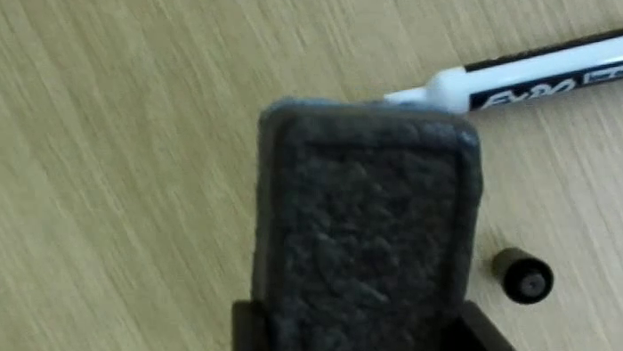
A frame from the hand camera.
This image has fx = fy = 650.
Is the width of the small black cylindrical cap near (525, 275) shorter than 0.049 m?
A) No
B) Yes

B

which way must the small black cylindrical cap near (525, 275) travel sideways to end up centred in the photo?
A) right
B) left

B

